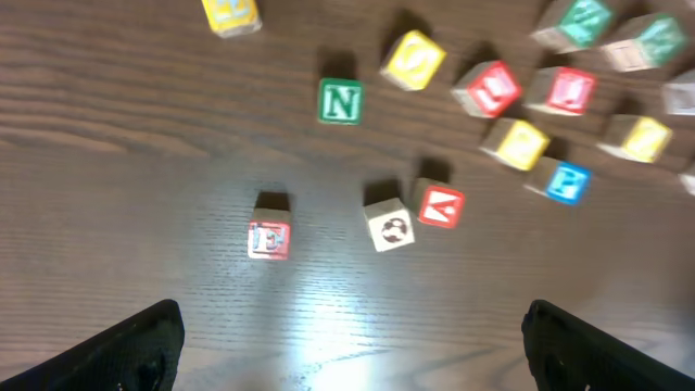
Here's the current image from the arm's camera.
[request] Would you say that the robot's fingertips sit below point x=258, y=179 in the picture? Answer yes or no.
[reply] yes
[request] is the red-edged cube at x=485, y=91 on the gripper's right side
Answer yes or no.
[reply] yes
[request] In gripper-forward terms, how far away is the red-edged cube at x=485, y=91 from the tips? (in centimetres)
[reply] 19.0
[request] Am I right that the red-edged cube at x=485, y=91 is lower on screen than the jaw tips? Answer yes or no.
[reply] no
